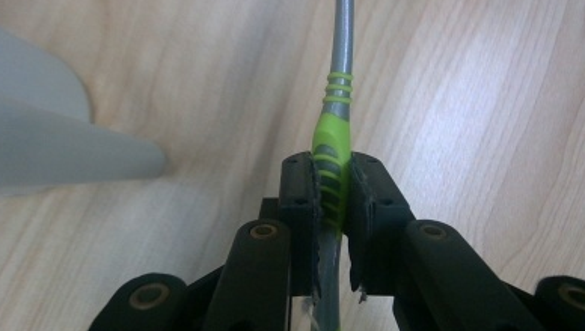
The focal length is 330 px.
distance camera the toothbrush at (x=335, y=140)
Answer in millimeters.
102
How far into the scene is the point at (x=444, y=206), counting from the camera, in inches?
5.8
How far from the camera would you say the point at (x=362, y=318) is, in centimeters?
14.7
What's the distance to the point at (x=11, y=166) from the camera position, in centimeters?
7.1
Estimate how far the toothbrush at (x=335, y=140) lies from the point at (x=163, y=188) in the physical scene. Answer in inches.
3.7
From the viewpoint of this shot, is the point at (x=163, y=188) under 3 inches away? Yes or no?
no
